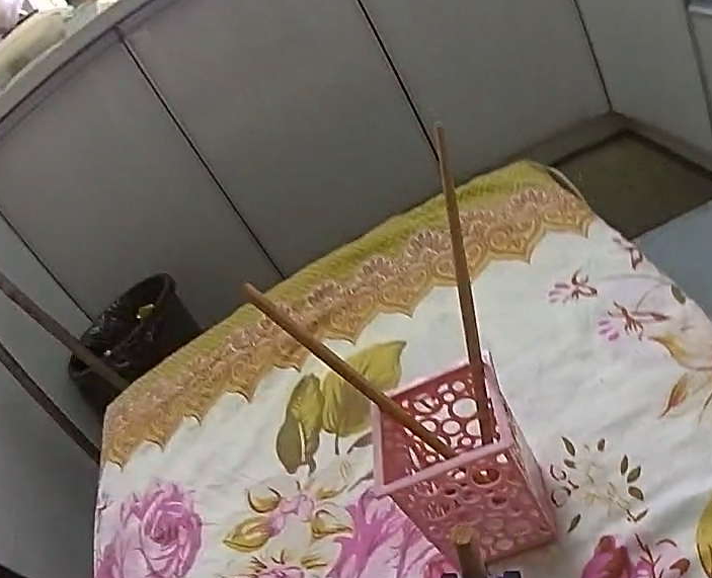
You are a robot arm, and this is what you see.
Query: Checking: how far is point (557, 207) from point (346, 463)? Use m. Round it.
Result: 0.34
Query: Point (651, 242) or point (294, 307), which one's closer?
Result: point (294, 307)
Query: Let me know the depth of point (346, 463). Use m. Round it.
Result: 0.49
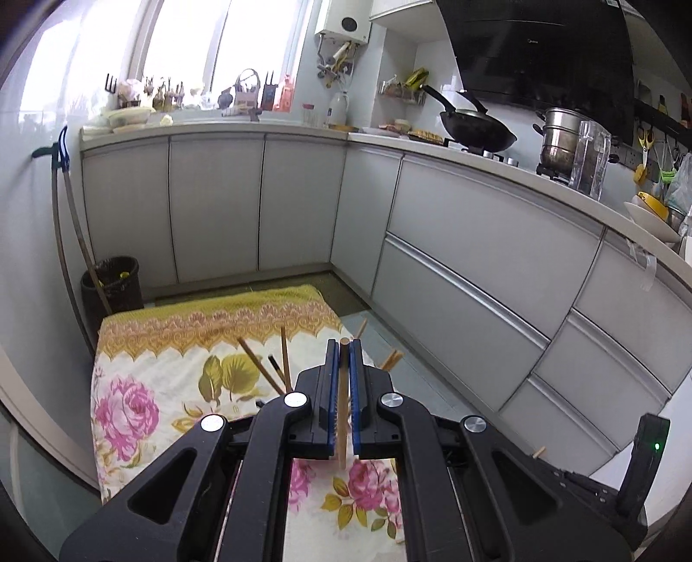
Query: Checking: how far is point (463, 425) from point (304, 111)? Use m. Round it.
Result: 1.78
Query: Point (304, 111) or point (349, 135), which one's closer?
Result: point (349, 135)
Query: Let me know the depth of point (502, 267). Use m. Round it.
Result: 0.66
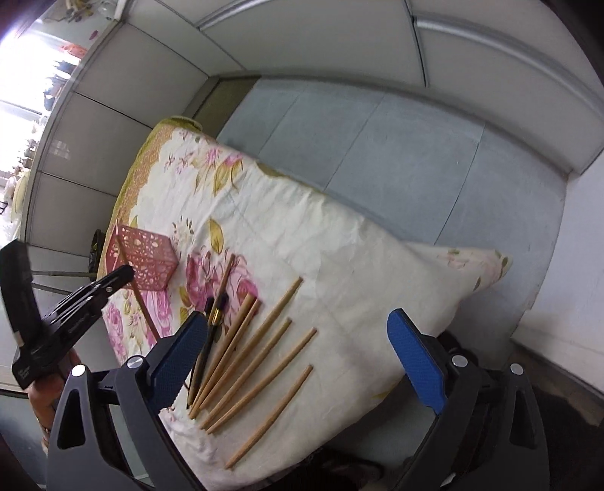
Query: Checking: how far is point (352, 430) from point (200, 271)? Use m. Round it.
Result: 0.52
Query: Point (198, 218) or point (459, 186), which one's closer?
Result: point (198, 218)
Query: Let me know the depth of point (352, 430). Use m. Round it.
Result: 0.44
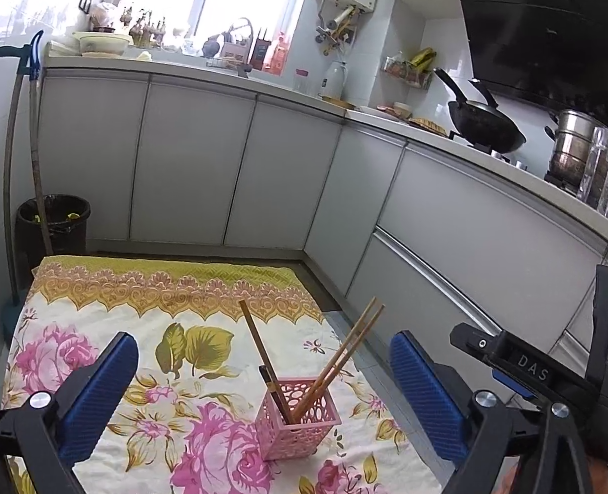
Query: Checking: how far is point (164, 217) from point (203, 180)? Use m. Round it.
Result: 0.21
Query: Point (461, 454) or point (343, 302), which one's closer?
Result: point (461, 454)
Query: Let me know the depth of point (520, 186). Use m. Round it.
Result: 0.63
